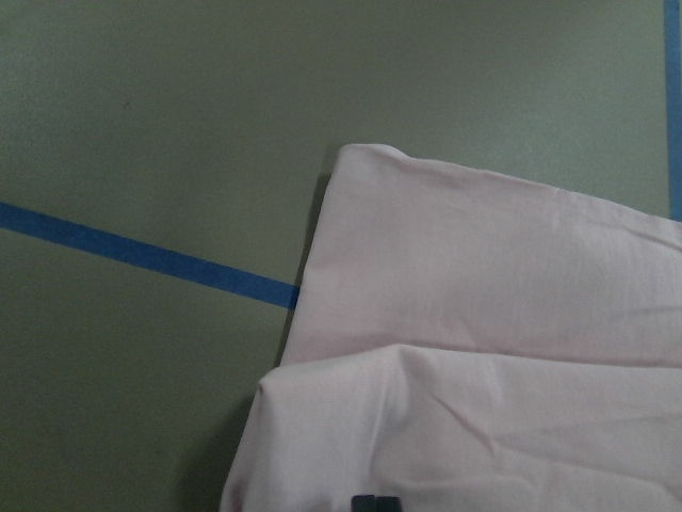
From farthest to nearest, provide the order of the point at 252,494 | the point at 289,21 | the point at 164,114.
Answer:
the point at 289,21 → the point at 164,114 → the point at 252,494

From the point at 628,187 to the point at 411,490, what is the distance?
6.98 inches

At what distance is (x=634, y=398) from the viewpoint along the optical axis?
0.199m

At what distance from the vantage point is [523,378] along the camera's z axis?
0.195 metres

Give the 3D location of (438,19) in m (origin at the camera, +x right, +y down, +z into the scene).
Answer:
(0.052, -0.128, 0.264)

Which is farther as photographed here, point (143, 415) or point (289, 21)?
point (289, 21)

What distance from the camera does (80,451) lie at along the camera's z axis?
0.560ft

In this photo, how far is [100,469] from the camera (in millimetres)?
170

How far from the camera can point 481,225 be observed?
217 mm

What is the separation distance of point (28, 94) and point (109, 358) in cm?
12.6

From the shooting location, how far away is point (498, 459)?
183 mm

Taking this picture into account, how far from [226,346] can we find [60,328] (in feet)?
0.201

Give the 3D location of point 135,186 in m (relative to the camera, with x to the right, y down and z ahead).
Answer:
(-0.086, -0.030, 0.208)

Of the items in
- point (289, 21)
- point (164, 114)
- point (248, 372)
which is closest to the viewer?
point (248, 372)

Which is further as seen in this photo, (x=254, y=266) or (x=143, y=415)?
(x=254, y=266)

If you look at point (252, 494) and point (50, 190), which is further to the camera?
point (50, 190)

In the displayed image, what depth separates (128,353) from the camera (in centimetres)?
18.4

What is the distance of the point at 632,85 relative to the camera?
0.267 m

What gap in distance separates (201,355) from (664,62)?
291 millimetres

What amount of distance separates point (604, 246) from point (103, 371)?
0.703ft

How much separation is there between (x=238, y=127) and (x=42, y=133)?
82 mm

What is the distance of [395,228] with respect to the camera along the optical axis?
21.1 centimetres

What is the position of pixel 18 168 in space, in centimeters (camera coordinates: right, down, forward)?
(-13.3, -3.8, 20.4)
